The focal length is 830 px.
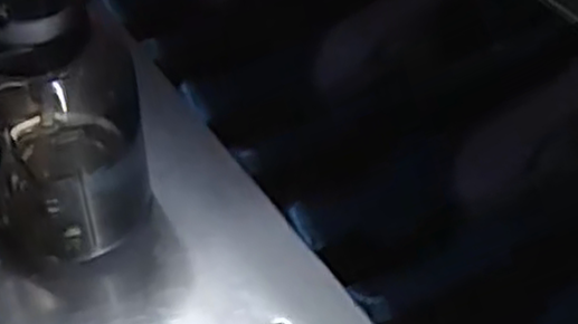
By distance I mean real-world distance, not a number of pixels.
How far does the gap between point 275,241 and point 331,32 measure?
0.299 meters

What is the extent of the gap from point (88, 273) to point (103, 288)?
0.061 ft

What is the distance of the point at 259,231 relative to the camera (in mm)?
650

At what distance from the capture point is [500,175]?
74.8 cm

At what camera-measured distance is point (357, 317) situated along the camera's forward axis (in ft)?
1.959

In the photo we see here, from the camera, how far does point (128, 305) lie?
0.596 meters

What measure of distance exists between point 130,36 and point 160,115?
0.163m

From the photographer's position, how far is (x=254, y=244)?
2.102 feet

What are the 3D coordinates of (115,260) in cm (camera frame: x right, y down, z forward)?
(-13.2, 7.5, 62.5)

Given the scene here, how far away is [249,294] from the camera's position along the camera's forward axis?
23.94 inches

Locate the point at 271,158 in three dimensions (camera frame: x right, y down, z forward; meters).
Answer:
(-0.017, -0.004, 0.790)

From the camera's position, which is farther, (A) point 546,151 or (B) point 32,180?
(A) point 546,151

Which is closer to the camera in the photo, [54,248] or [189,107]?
[54,248]

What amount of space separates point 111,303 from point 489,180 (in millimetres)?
353

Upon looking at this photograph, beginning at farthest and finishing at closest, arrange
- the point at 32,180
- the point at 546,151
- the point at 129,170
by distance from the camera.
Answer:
1. the point at 546,151
2. the point at 129,170
3. the point at 32,180

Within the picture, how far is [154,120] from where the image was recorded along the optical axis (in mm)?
741

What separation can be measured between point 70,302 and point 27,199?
0.288 ft

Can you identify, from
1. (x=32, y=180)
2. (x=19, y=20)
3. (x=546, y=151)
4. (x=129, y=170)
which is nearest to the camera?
(x=19, y=20)

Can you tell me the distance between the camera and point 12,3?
0.500 metres

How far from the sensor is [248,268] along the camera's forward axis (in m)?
0.623

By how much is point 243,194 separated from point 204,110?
160 mm

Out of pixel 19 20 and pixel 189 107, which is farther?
pixel 189 107

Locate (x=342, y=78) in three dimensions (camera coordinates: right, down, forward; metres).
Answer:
(0.053, -0.084, 0.845)
